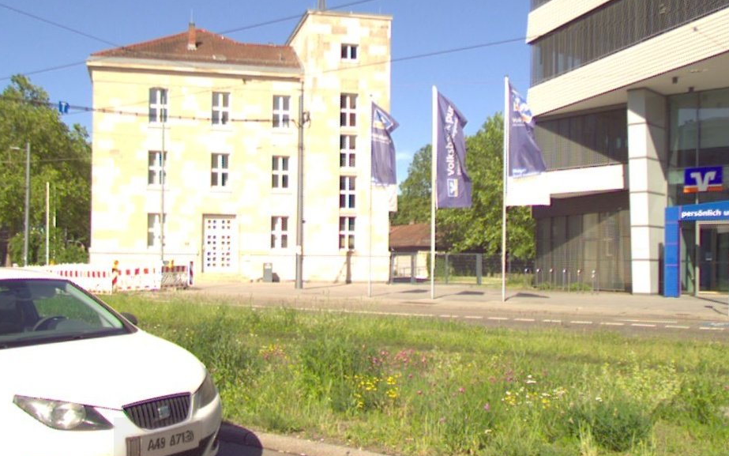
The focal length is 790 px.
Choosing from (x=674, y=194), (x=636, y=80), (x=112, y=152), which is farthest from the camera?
(x=112, y=152)

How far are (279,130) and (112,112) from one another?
9.69 m

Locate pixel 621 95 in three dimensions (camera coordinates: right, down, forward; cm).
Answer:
(1071, -541, 3431)

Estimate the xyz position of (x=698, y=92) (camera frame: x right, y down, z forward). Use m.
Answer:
(13.58, -5.40, 33.75)

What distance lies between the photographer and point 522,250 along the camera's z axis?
7000 centimetres

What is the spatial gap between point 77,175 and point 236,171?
1274 inches

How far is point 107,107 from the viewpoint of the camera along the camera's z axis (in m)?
44.0

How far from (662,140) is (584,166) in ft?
13.0

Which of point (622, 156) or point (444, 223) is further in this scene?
point (444, 223)

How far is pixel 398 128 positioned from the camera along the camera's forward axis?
2811 centimetres

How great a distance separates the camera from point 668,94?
34.2 metres

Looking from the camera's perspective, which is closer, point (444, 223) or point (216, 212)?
point (216, 212)

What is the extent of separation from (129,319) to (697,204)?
1253 inches

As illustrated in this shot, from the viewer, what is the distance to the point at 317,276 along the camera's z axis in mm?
45340

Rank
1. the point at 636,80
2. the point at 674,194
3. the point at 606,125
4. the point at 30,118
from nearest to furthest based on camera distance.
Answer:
1. the point at 636,80
2. the point at 674,194
3. the point at 606,125
4. the point at 30,118

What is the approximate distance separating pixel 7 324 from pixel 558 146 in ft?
115

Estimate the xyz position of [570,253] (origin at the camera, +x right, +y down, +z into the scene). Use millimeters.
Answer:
(10252, 1239, 40493)

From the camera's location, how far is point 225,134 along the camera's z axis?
150ft

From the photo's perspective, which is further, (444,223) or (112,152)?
(444,223)

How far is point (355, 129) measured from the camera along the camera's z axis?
4668 centimetres

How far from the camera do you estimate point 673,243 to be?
3176 centimetres

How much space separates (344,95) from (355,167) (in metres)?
4.18

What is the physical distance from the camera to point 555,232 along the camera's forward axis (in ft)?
139
